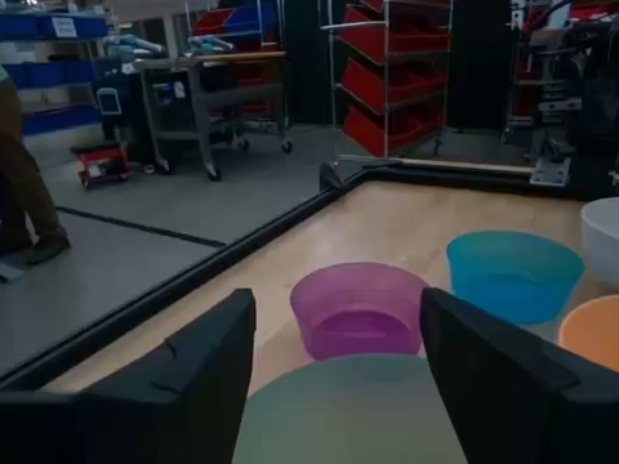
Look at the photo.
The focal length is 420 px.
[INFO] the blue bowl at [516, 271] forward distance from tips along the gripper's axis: 30.7 centimetres
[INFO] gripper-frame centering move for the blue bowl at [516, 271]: 21.2 centimetres to the right, then 13.1 centimetres down
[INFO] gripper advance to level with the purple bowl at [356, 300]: 26.0 centimetres
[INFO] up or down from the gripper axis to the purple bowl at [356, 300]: down
